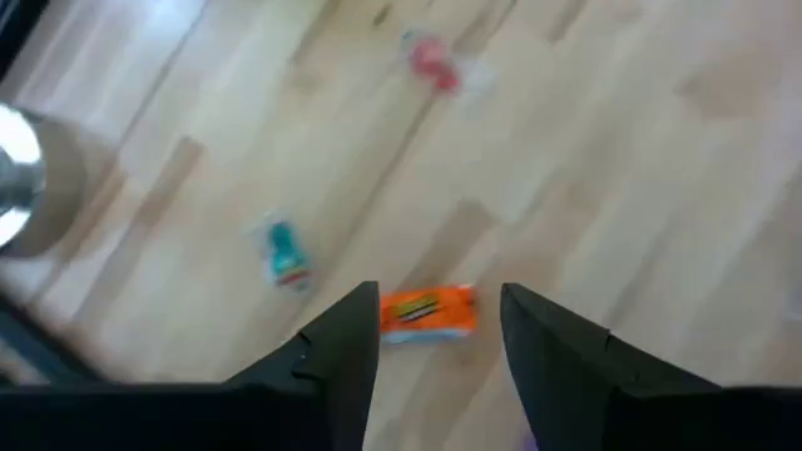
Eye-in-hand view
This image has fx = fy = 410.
<question>Give the orange packet's location relative to the fingertip point as (x, y, z) in metres; axes follow the camera with x right, y down, z forward.</question>
<answer>(0.006, 0.038, 0.173)</answer>
